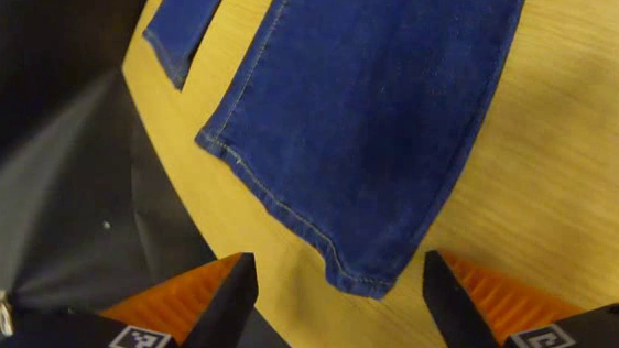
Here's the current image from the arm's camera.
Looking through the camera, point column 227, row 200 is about 25.6 centimeters away.
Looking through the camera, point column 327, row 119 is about 18.9 centimeters away.
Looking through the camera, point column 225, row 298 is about 11.3 centimeters away.
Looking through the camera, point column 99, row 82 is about 50.2 centimeters away.
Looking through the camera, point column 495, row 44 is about 12.0 centimeters away.
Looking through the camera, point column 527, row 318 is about 8.3 centimeters away.
